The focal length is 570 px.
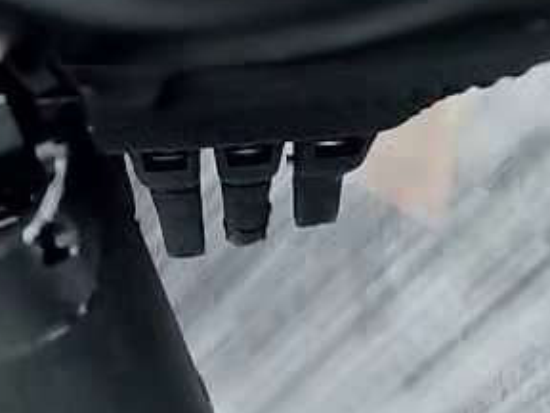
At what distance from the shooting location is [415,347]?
57.4 centimetres

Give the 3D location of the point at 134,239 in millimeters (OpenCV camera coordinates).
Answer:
(-17, 4, 68)

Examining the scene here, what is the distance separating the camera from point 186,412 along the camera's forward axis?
7.1 centimetres

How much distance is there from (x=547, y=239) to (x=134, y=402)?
0.563 metres

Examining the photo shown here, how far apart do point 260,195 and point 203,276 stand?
48.3 cm

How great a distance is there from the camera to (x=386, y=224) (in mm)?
598

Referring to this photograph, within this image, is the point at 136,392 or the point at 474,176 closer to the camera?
the point at 136,392

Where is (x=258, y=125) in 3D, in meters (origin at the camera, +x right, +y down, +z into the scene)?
(-0.002, -0.010, 0.073)

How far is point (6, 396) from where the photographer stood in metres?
0.056

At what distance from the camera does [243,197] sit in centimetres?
15.3

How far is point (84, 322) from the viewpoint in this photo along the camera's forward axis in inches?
2.28

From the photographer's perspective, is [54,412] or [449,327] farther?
[449,327]

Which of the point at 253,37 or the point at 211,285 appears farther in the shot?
the point at 211,285

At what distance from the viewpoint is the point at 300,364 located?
0.594 metres

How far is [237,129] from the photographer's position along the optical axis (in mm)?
73

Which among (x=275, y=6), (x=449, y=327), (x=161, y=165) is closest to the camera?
(x=275, y=6)

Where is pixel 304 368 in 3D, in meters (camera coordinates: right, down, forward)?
(0.031, 0.168, 0.592)

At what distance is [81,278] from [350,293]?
55.1 centimetres

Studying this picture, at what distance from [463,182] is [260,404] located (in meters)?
0.294

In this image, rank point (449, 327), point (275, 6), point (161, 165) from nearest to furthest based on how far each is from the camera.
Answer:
point (275, 6), point (161, 165), point (449, 327)

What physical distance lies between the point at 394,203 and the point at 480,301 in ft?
0.398

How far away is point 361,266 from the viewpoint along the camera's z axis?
1.956ft
